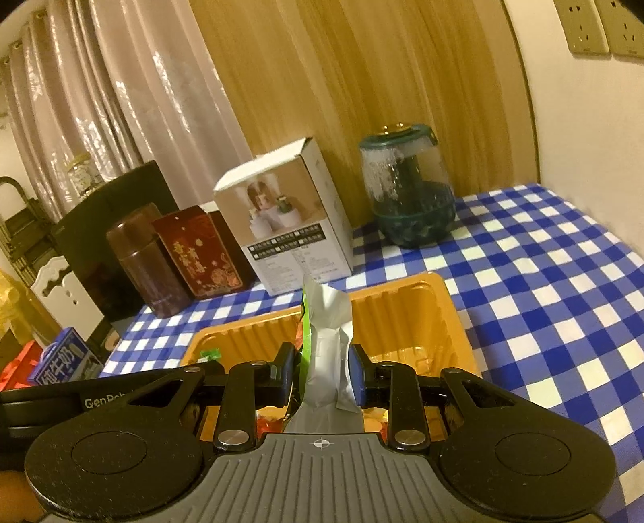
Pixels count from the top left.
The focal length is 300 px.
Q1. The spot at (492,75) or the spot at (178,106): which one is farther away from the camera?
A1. The spot at (178,106)

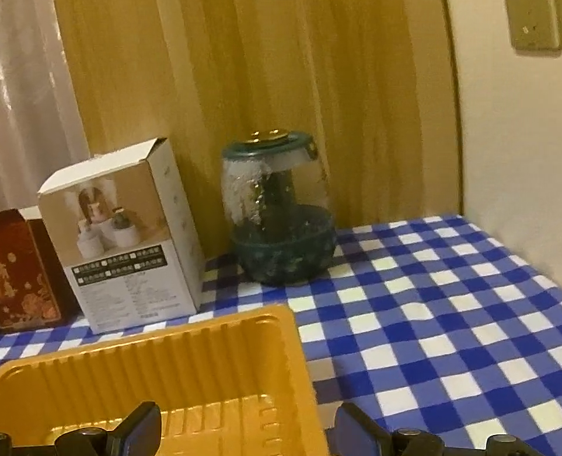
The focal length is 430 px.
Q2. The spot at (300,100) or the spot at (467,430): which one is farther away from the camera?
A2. The spot at (300,100)

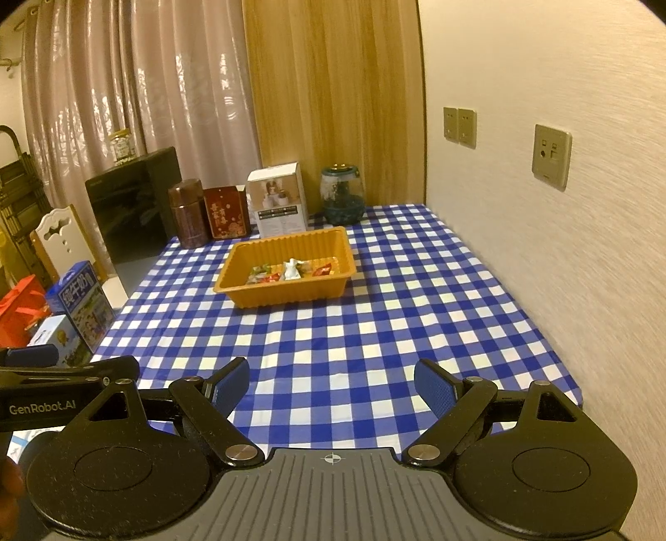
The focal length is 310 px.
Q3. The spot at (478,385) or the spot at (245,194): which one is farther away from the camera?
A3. The spot at (245,194)

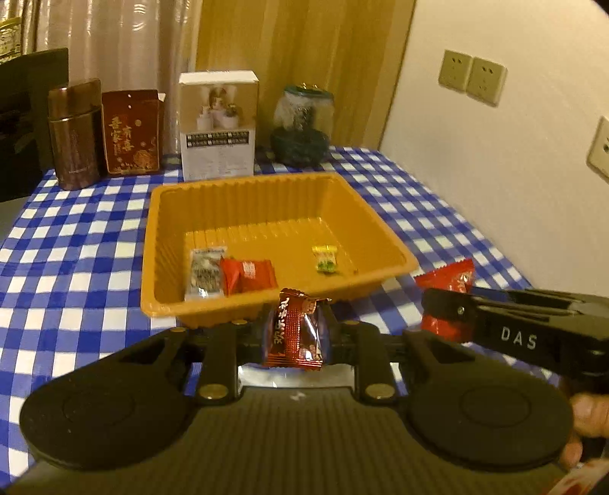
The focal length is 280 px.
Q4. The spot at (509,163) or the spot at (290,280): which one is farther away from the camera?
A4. The spot at (509,163)

